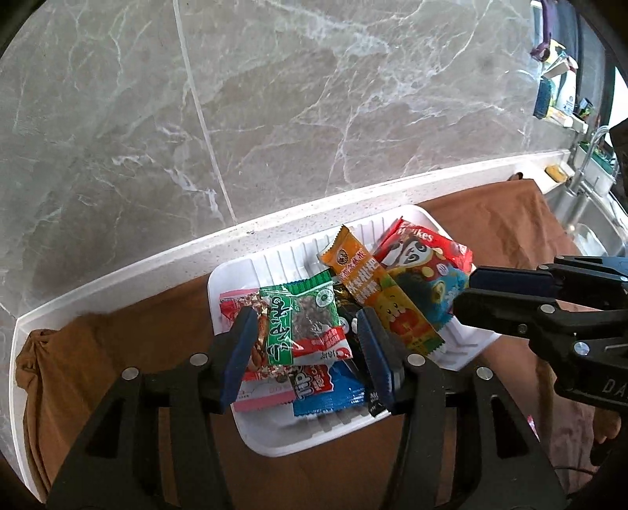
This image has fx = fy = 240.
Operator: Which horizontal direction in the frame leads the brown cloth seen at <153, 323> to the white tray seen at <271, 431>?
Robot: Right
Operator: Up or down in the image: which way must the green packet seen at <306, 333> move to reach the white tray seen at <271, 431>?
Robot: Down
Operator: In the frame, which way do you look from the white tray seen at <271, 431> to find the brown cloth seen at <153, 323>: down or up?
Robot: Up
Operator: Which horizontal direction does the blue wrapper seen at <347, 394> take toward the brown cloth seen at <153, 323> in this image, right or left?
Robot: Left
